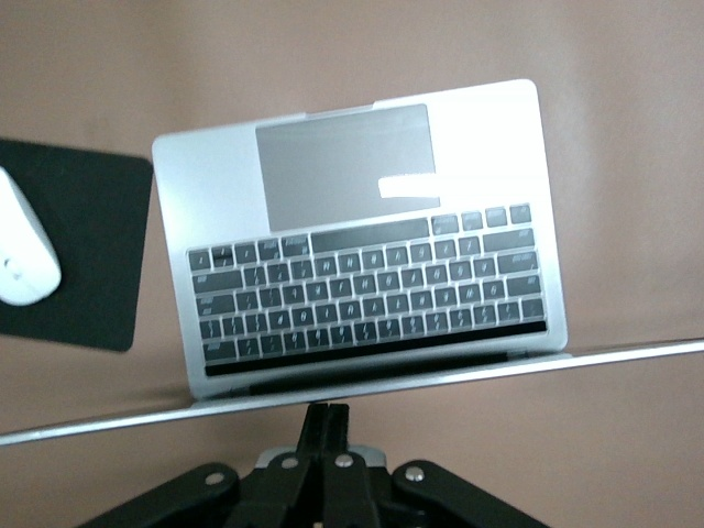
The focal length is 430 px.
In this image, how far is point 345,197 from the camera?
0.334 metres

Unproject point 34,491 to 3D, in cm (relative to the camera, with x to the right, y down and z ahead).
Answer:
(-27.0, 18.7, 35.7)

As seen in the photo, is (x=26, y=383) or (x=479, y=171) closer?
(x=479, y=171)

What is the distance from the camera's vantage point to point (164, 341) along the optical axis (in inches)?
13.72

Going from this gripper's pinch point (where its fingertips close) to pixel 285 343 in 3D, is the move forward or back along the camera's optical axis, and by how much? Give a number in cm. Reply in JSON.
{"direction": "forward", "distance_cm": 17.4}

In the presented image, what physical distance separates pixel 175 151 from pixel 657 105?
378 mm

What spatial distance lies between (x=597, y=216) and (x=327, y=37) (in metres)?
0.256

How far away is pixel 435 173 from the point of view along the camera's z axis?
0.331m

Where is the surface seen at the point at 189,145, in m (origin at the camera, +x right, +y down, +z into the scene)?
(-0.131, -0.097, 0.335)

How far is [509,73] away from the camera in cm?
33.2

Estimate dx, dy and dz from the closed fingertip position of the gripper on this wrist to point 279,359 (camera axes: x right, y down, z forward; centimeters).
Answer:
(-5.0, 1.0, 17.5)

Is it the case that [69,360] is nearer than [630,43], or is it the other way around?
[630,43]

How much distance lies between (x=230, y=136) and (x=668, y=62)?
0.345 meters

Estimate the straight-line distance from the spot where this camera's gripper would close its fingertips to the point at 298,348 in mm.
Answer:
178

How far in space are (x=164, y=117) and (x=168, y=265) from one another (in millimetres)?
120

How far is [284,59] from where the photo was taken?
0.337m

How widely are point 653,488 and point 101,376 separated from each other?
1.504 ft

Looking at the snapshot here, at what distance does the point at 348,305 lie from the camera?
0.336 m

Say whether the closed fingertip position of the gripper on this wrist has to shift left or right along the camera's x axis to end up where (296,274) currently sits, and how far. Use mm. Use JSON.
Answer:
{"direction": "left", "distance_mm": 36}

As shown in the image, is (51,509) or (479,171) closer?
(479,171)

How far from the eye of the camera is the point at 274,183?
0.335m

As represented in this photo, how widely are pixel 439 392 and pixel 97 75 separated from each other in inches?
14.86

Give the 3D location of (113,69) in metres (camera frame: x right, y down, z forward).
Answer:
(-0.196, -0.161, 0.342)

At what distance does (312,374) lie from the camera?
340 millimetres

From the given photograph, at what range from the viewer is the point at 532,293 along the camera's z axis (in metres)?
0.332
